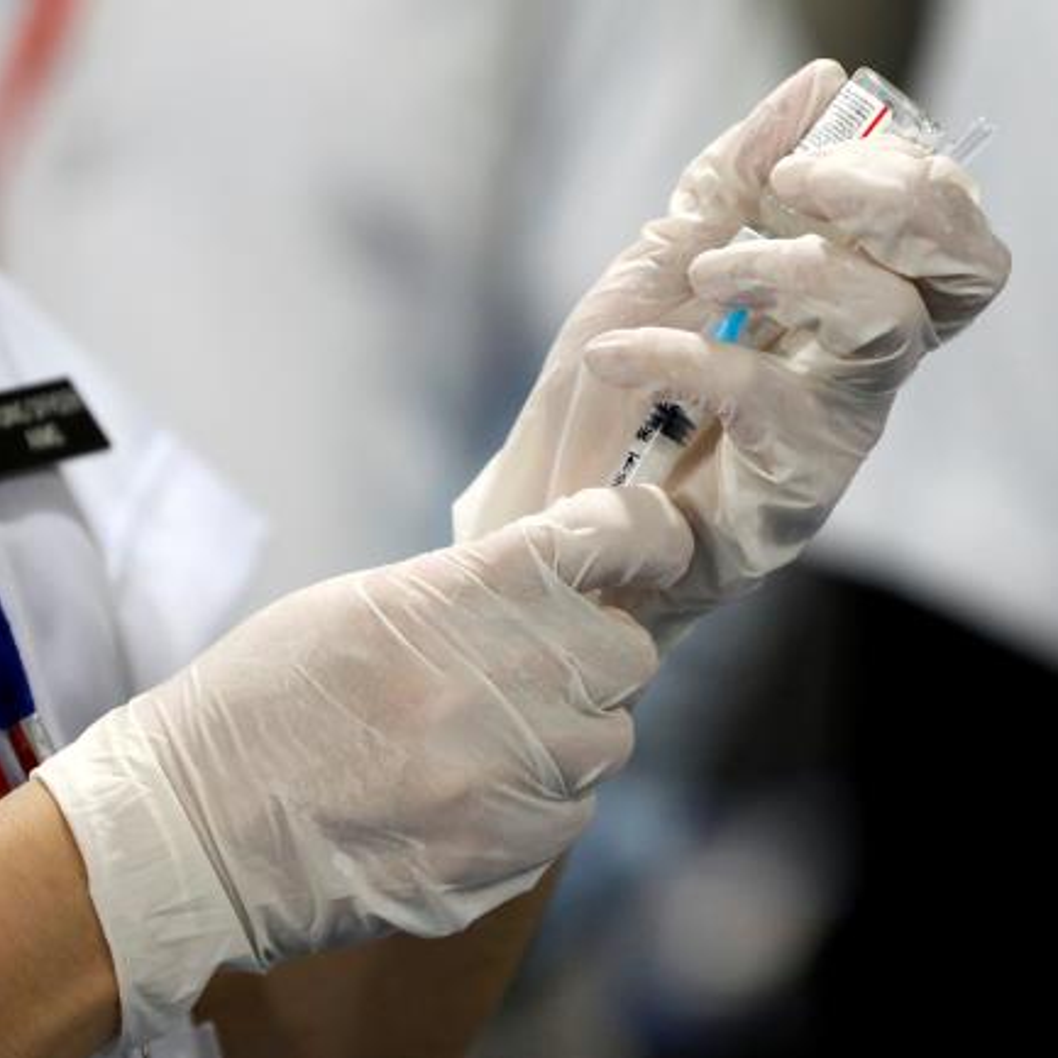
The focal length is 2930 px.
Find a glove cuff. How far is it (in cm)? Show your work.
Position in the image: (145, 875)
Edges: (96, 724), (186, 1020)
Apparent span = √((186 − 96)² + (1020 − 724)²) = 309 px
Real span ≈ 7.9 cm
Depth = focal length × real span / apparent span = 2930 × 7.9 / 309 = 74.9 cm
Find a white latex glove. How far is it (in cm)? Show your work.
Position in the image: (367, 753)
Edges: (98, 915), (690, 548)
Apparent span = √((690 − 98)² + (915 − 548)²) = 697 px
Real span ≈ 18.2 cm
Depth = focal length × real span / apparent span = 2930 × 18.2 / 697 = 76.5 cm
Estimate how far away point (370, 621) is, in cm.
76.8
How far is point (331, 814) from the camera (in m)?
0.76
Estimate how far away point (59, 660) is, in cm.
87.4
